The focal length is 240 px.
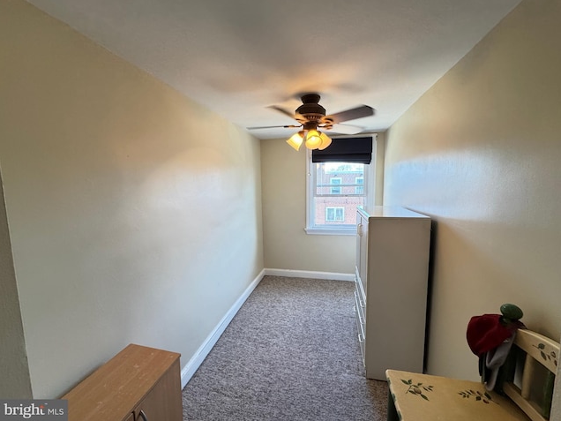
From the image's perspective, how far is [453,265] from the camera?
60.2 inches

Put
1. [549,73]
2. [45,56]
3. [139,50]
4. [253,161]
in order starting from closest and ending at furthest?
[549,73]
[45,56]
[139,50]
[253,161]

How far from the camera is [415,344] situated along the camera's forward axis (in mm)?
1906

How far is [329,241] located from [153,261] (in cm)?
273

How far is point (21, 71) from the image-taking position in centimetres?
94

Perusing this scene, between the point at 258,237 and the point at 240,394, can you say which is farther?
the point at 258,237

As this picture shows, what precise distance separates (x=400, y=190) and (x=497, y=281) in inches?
65.1

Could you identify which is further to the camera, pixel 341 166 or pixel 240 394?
pixel 341 166

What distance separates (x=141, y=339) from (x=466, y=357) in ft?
6.27

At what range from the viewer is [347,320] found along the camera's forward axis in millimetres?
2796

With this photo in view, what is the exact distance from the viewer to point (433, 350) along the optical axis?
1.81 meters

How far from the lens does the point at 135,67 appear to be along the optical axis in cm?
146

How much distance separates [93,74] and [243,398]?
88.2 inches

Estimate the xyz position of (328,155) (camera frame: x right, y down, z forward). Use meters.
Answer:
(0.71, -0.81, 3.60)

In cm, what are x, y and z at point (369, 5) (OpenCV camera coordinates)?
(35, -82, 97)

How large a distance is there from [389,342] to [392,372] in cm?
96

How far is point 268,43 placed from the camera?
1.23 metres

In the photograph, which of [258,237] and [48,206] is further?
[258,237]

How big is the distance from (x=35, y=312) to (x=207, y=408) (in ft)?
4.34

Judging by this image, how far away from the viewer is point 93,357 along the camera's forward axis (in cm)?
124

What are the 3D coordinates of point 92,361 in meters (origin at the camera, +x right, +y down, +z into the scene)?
(-0.95, 0.76, 1.23)

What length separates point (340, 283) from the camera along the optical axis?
12.3 feet

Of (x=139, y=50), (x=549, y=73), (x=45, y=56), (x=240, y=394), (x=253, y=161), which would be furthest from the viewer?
(x=253, y=161)
